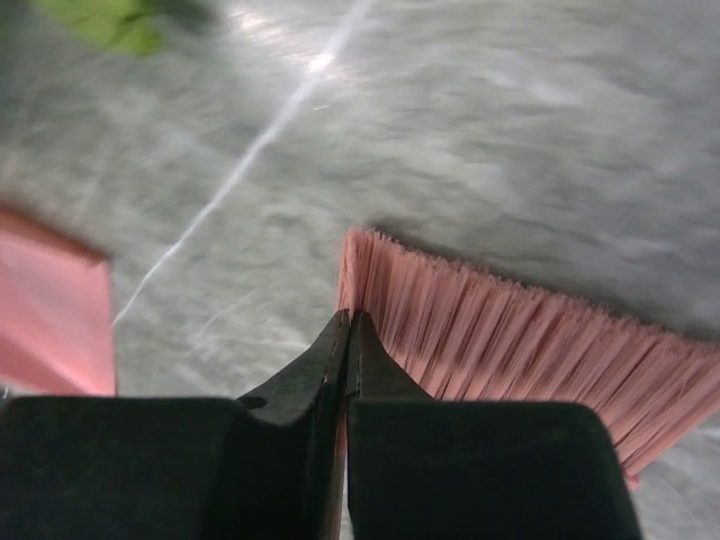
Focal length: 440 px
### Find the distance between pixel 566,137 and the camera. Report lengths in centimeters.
10.9 cm.

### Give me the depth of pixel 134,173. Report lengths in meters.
0.167 m.

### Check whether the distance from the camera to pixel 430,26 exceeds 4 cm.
Yes.

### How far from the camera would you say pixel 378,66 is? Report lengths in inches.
4.5 in.

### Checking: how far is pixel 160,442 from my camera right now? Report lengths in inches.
1.2 in.

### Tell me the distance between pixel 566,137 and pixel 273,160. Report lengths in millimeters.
86 mm.

